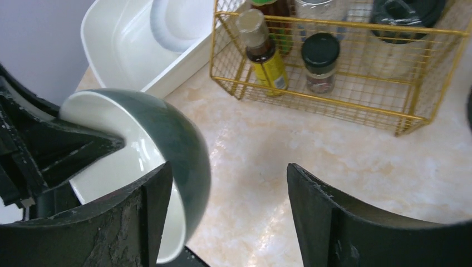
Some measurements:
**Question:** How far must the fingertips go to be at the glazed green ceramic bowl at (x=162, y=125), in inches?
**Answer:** Around 2.3 inches, I'd say.

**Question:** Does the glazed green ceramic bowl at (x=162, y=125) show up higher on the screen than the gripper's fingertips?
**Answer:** Yes.

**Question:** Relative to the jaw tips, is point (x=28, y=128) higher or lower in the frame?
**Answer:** Point (x=28, y=128) is higher in the frame.

